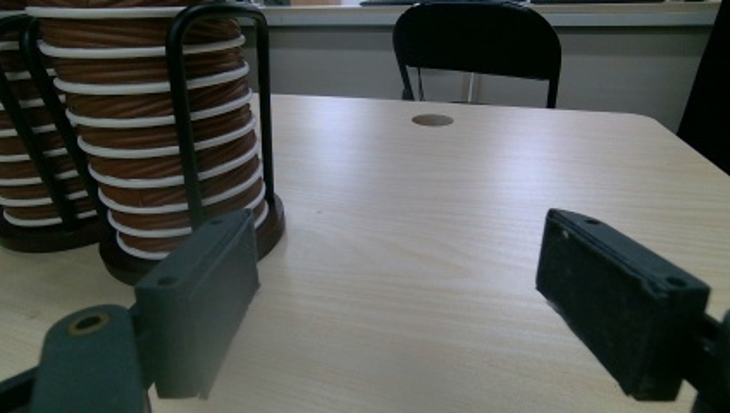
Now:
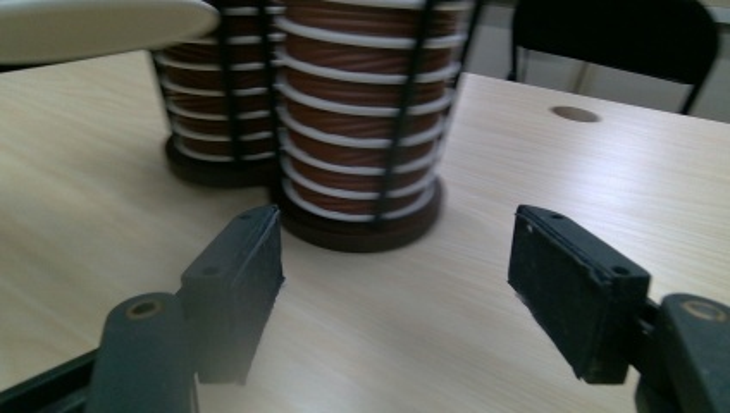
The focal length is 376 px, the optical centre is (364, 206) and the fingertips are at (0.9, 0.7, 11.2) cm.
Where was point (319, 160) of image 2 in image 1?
[129, 206]
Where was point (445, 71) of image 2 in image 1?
[234, 103]
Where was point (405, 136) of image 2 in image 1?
[206, 169]
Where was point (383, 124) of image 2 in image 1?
[173, 162]
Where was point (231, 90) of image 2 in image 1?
[40, 152]
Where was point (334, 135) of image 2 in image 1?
[134, 179]
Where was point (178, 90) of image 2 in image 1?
out of view
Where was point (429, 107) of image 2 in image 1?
[226, 137]
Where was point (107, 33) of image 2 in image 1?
out of view
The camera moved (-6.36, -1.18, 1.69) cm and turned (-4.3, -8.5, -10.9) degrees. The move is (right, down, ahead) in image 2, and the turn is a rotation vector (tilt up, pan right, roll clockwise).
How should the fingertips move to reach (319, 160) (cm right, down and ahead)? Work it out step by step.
In image 1: (129, 206)
Lens distortion: small
Corrected for the turn = (129, 206) rotated by (4.3, 8.5, 10.9) degrees = (205, 142)
Parallax in x = 205 - 319 = -114 px
Pixels from centre = 205 - 364 = -159 px
Depth = (focal length × move right - pixels from centre × move ahead) / parallax = (376 × (-6.36) - (-159) × 1.69) / (-114) = (-2391.36 - (-268.71)) / (-114) = -2122.65 / (-114) = 18.6 cm
Right of the camera = (x - centre x) × depth / focal length = (319 - 364) × 18.6 / 376 = -2.2 cm
Down from the camera = (y - centre y) × depth / focal length = (160 - 206) × 18.6 / 376 = -2.3 cm
Offset = (right, down, depth) - fingertips = (-2.2, -2.3, 18.6) - (0.9, 0.7, 11.2) = (-3.1, -3.0, 7.4) cm
Is that point where the fingertips would close? no
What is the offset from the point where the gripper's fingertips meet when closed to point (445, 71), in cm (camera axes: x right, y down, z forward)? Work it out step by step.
In image 1: (234, 103)
Lens distortion: small
Corrected for the turn = (234, 103) rotated by (4.3, 8.5, 10.9) degrees = (315, 59)
Parallax in x = 315 - 445 = -130 px
Pixels from centre = 315 - 364 = -49 px
Depth = (focal length × move right - pixels from centre × move ahead) / parallax = (376 × (-6.36) - (-49) × 1.69) / (-130) = (-2391.36 - (-82.81)) / (-130) = -2308.55 / (-130) = 17.8 cm
Right of the camera = (x - centre x) × depth / focal length = (445 - 364) × 17.8 / 376 = 3.8 cm
Down from the camera = (y - centre y) × depth / focal length = (71 - 206) × 17.8 / 376 = -6.4 cm
Offset = (right, down, depth) - fingertips = (3.8, -6.4, 17.8) - (0.9, 0.7, 11.2) = (2.9, -7.1, 6.6) cm
Is that point where the fingertips would close? no
